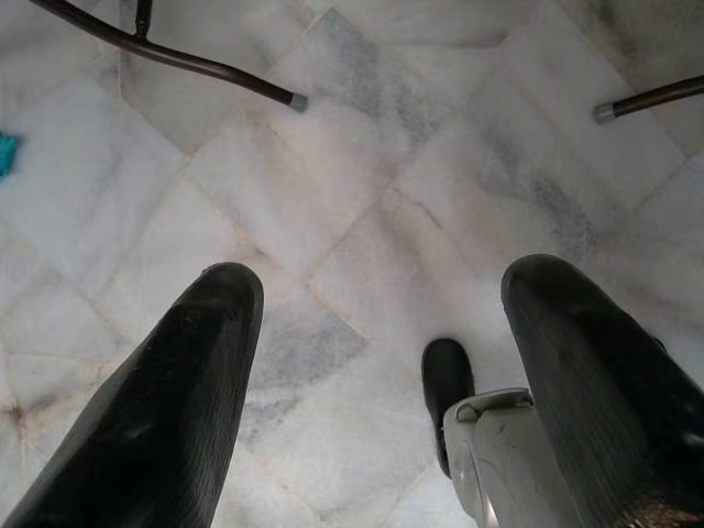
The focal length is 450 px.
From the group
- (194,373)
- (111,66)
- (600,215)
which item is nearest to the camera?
(194,373)

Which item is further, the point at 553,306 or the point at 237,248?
the point at 237,248

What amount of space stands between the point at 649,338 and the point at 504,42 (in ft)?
2.338

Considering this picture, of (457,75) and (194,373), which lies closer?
(194,373)

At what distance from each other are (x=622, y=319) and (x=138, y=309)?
0.733 metres

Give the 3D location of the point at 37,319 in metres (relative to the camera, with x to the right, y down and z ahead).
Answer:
(-0.513, 0.088, 0.715)

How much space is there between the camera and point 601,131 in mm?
645

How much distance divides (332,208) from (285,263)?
109 mm

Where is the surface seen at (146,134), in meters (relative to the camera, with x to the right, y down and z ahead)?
(-0.337, -0.209, 0.716)

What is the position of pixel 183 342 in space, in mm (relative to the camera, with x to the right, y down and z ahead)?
(-26, 12, 67)

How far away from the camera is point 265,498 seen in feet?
2.128

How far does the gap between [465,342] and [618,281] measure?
0.232 m

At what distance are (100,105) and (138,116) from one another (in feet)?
0.239

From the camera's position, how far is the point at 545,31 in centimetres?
66.5

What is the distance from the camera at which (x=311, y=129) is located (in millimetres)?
686

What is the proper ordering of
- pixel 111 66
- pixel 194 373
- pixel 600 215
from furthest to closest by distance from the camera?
pixel 111 66
pixel 600 215
pixel 194 373

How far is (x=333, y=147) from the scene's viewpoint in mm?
680

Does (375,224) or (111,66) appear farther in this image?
(111,66)

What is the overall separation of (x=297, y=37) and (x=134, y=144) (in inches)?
12.29

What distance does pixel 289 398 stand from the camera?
0.655m

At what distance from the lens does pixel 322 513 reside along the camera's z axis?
0.638m

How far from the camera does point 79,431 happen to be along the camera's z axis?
5.6cm

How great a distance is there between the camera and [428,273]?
649 mm
